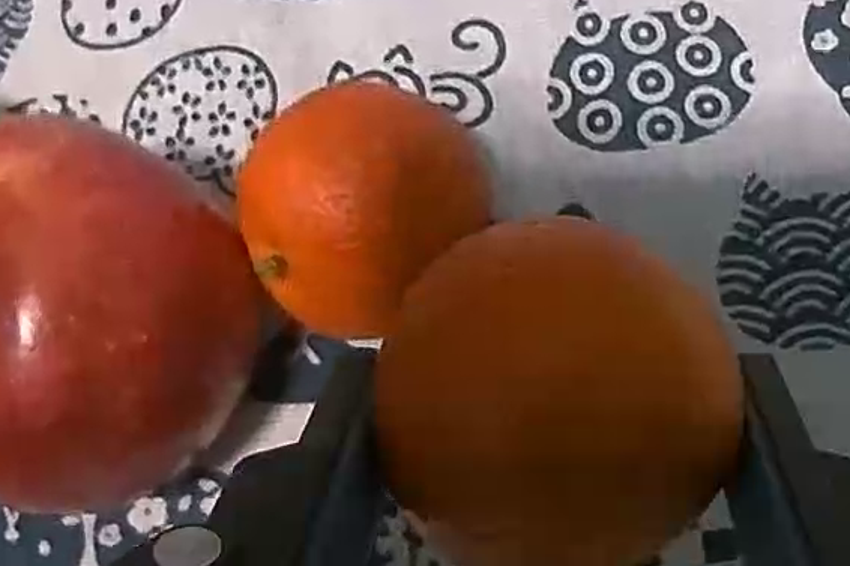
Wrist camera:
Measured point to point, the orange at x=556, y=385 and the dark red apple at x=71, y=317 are 0.076 m apart.
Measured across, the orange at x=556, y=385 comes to 0.040 m.
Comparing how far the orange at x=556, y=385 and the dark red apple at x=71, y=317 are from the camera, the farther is the dark red apple.
